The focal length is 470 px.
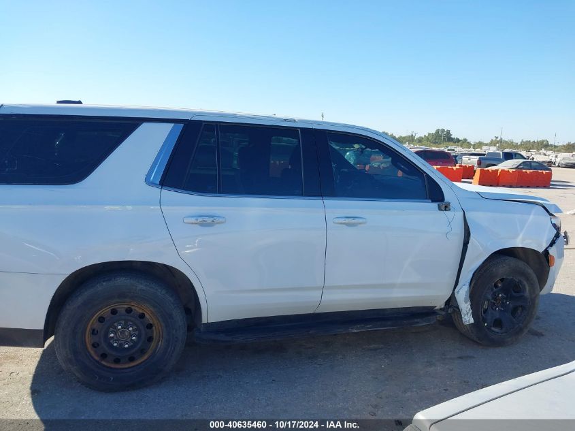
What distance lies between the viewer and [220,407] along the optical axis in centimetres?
322

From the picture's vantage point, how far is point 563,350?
4.27m

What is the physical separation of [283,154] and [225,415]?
6.42 ft

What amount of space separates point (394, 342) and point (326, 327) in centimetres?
100

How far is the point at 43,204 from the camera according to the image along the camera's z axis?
309cm

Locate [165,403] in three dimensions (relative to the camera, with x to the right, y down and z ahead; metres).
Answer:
(-0.84, 1.30, 3.26)

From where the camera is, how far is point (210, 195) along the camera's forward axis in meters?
3.44

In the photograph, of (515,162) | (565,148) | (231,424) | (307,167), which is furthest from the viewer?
(565,148)

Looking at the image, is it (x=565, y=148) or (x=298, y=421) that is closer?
(x=298, y=421)

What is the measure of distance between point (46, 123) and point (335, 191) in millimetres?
2159

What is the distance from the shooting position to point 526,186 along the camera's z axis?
75.4 ft

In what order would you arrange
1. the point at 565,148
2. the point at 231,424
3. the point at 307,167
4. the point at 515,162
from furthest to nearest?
1. the point at 565,148
2. the point at 515,162
3. the point at 307,167
4. the point at 231,424

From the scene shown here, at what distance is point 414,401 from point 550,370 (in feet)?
4.63

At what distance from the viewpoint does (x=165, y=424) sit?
119 inches

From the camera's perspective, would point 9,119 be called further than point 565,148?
No

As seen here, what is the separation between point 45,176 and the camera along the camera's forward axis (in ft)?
10.5

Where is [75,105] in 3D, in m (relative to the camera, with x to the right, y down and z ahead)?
(-1.52, -0.78, 3.37)

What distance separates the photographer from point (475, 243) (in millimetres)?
4004

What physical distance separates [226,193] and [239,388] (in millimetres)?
1451

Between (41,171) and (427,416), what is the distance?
283 centimetres

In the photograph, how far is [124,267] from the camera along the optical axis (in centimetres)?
335

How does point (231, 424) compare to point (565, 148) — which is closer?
point (231, 424)

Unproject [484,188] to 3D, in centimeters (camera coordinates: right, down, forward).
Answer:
(194, -27, 462)
